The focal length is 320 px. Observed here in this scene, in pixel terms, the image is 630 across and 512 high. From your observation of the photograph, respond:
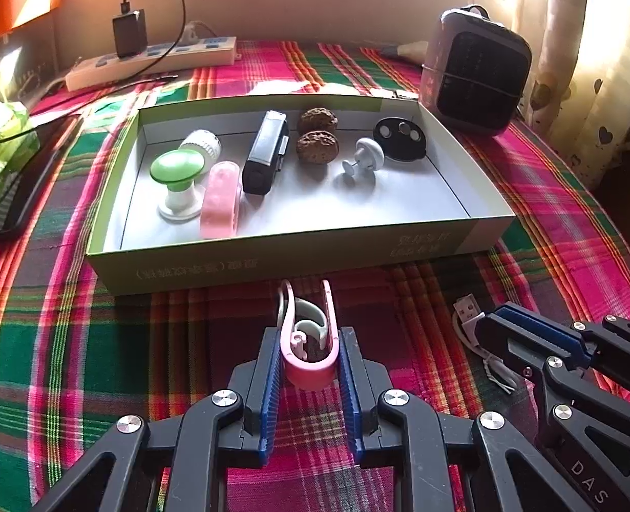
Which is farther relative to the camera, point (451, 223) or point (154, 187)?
point (154, 187)

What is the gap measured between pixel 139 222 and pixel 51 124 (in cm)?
21.6

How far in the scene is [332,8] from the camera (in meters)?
0.431

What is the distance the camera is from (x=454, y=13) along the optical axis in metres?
0.218

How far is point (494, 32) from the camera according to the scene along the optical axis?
0.699 feet

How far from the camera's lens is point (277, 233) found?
13.4cm

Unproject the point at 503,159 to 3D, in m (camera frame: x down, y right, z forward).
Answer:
(-0.105, 0.206, 0.289)

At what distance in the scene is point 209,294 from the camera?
6.03 inches

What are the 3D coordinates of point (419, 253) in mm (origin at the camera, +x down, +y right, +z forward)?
(-1, 60, 176)

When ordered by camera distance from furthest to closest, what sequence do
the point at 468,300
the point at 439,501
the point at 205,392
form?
the point at 468,300, the point at 205,392, the point at 439,501

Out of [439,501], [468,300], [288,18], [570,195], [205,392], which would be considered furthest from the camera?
[288,18]

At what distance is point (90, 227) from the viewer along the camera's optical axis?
166 millimetres

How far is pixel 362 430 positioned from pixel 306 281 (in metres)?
0.101

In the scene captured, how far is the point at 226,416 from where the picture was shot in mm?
72

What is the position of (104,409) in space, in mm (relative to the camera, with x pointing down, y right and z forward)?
(71, -97, 109)

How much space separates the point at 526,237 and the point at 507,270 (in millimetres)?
53

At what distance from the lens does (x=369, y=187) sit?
0.218m

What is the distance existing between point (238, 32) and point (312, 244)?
0.504 meters

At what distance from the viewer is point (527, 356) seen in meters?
0.108

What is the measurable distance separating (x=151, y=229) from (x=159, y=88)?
0.234m

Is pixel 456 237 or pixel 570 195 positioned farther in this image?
pixel 570 195

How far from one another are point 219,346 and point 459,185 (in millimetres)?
202

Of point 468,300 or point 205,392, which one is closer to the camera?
point 205,392
